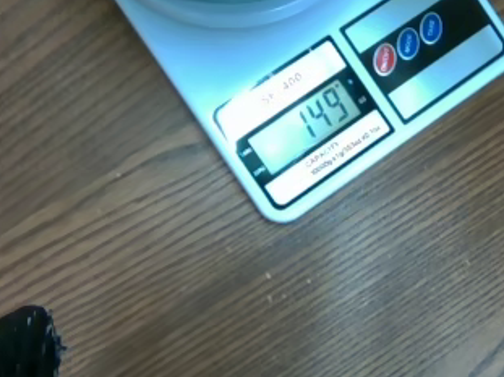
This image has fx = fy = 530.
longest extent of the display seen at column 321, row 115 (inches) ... 2.0
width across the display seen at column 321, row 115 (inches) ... 0.8
